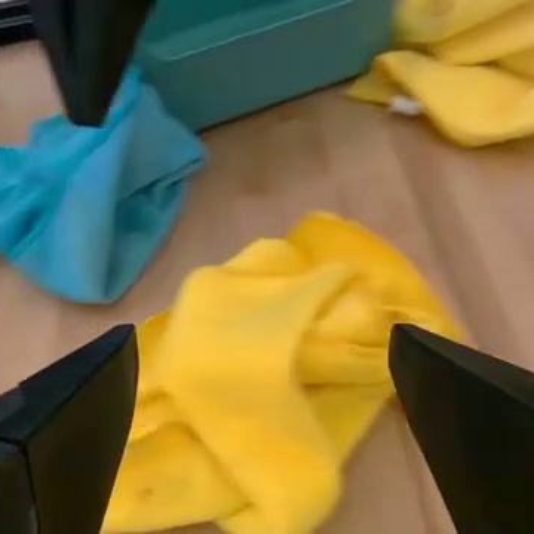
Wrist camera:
For a straight-on approach to the teal basket at (x=235, y=54), what lateral and vertical repositioning does the gripper need first?
Left 0.001 metres, up 0.086 metres
What's the remaining forward stroke to the teal basket at (x=235, y=54)?
About 0.283 metres
